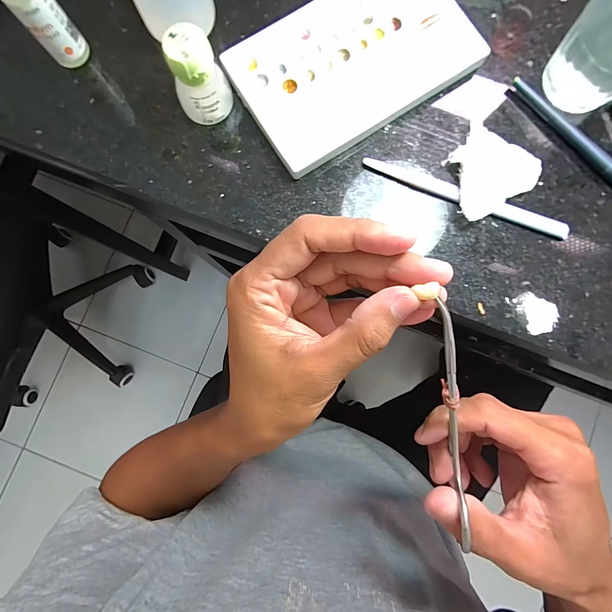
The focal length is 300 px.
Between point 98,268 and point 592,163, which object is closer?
point 592,163

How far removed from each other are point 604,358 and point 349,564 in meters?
0.218

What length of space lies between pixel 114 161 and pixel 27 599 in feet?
0.903

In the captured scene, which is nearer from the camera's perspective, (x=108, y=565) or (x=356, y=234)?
(x=356, y=234)

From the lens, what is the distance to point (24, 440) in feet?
3.039

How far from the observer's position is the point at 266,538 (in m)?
0.224

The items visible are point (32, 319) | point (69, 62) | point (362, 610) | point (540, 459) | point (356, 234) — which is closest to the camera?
point (356, 234)

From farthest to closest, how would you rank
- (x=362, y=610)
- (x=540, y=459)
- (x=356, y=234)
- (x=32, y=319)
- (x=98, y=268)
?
(x=98, y=268) > (x=32, y=319) > (x=362, y=610) > (x=540, y=459) > (x=356, y=234)

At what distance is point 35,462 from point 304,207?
4.146 feet

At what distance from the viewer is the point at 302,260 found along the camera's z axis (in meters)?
0.130

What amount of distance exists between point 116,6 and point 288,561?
1.318 ft

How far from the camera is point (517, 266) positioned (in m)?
0.197

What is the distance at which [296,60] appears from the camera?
0.648ft

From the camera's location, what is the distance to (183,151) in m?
0.202

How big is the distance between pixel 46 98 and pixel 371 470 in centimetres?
48.1

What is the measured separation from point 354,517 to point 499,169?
0.296 metres

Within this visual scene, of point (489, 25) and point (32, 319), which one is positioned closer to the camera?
point (489, 25)

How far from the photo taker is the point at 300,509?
0.874ft

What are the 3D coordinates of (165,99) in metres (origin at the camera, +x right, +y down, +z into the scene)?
(-0.096, -0.141, 0.205)

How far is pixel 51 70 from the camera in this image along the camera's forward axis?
0.663 ft

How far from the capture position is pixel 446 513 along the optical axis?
13.9 cm

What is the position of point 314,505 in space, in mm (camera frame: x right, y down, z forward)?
(8, 185, 278)

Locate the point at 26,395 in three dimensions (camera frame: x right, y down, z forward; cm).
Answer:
(-83.1, 26.7, 89.3)
